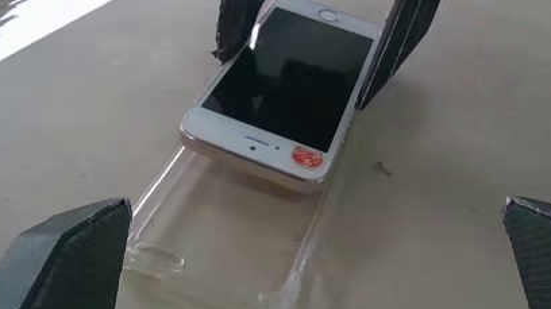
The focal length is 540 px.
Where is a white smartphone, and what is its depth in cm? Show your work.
Location: (273, 116)
Edges: (227, 65), (353, 114)
Size in pixels = sqrt((353 - 227)**2 + (114 - 65)**2) = 135 px
Actual size ~ 5.6 cm
Depth = focal length * actual size / size in pixels = 540 * 5.6 / 135 = 22.4 cm
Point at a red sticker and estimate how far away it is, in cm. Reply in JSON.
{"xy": [305, 157], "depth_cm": 19.3}
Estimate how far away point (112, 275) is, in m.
0.092
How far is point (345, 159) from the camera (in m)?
0.214
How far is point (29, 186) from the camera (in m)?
0.180
